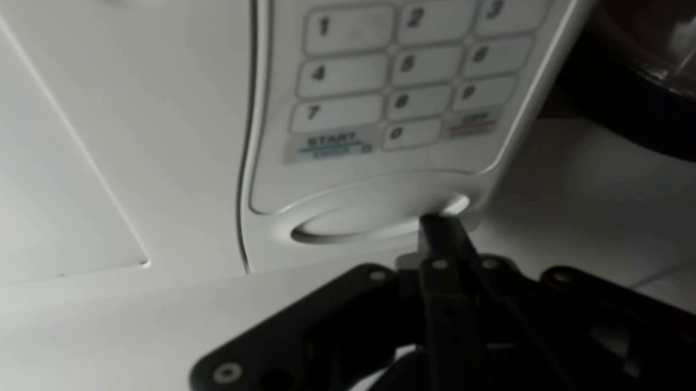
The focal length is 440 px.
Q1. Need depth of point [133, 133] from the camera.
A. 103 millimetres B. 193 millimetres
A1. A. 103 millimetres

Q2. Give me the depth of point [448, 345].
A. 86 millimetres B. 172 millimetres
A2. A. 86 millimetres

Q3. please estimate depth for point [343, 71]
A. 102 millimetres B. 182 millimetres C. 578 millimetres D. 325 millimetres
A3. A. 102 millimetres

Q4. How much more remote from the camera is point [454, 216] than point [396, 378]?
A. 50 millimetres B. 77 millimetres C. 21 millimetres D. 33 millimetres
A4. B. 77 millimetres

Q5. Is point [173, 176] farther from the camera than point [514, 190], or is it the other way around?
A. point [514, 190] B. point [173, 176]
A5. A. point [514, 190]

